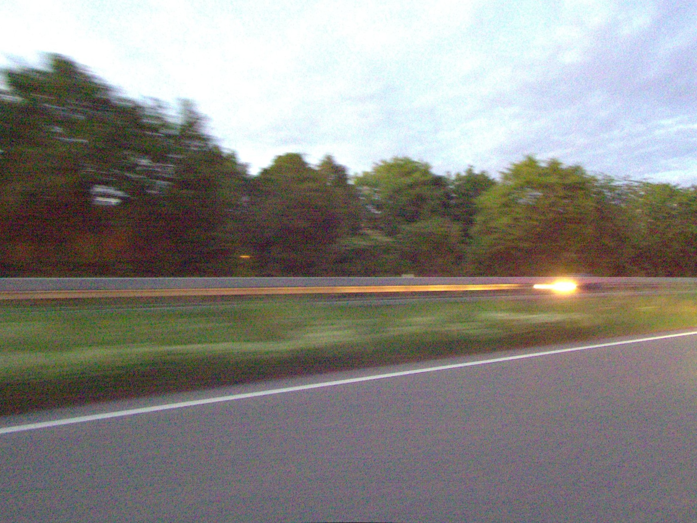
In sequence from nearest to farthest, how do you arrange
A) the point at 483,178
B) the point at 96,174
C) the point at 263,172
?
the point at 96,174, the point at 263,172, the point at 483,178

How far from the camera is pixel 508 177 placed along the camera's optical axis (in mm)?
31480

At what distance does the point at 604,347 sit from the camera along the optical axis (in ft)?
25.4

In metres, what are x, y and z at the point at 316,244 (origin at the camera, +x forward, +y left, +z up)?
(23.15, 1.72, 0.87)

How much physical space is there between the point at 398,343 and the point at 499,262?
1076 inches

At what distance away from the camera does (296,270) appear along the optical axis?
74.3ft

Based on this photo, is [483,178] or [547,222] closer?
[547,222]

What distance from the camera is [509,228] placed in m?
30.3

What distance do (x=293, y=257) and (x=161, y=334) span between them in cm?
1659

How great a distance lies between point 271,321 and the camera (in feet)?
22.6

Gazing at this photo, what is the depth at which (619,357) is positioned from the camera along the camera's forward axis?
697 centimetres

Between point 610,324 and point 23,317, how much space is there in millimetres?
10682

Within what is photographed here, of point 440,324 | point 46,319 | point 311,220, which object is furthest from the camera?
point 311,220

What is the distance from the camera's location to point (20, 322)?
5479 millimetres

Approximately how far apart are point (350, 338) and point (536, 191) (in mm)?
32375

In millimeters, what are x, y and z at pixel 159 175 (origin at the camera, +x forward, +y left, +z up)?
(18115, 7902, 3444)

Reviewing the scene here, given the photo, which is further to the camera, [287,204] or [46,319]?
[287,204]

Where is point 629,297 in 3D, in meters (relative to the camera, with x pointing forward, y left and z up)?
(12.46, -8.29, -1.03)

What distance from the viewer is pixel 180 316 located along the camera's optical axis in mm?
6689

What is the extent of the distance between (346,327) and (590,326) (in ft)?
17.3

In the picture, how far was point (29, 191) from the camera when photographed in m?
16.9

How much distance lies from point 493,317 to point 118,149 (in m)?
16.6
